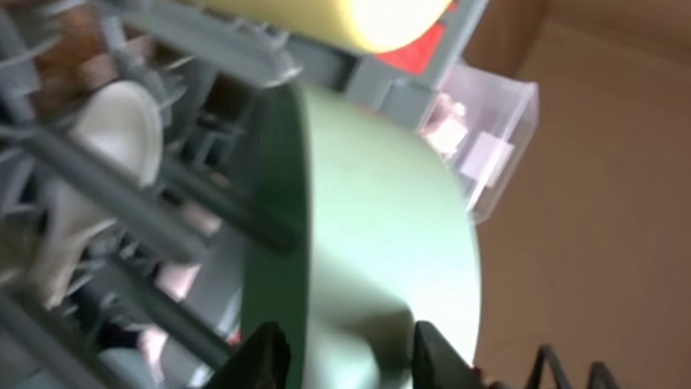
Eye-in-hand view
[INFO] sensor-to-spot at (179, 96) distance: 20.1 centimeters.
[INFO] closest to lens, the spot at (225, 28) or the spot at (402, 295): The spot at (402, 295).
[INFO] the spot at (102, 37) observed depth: 15.8 centimeters.
